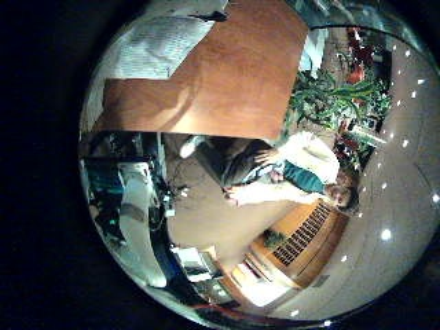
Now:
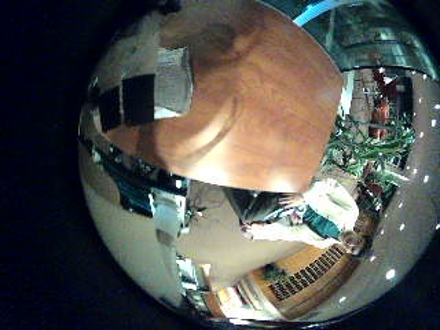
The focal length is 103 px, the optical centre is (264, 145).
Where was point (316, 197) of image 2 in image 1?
[293, 151]
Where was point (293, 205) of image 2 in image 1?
[270, 161]
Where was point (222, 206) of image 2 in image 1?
[204, 182]
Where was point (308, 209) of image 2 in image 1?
[287, 164]
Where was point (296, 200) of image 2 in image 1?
[272, 155]
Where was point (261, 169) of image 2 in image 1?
[217, 108]
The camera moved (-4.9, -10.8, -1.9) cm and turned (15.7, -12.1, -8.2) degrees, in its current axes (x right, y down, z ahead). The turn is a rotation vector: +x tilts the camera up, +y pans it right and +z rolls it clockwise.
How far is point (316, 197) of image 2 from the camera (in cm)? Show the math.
In image 1: (293, 151)
Lens distortion: too large to triangulate
Estimated depth: about 65.1 cm
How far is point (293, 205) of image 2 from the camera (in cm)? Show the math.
In image 1: (270, 161)
Lens distortion: too large to triangulate
Estimated depth: about 63.6 cm
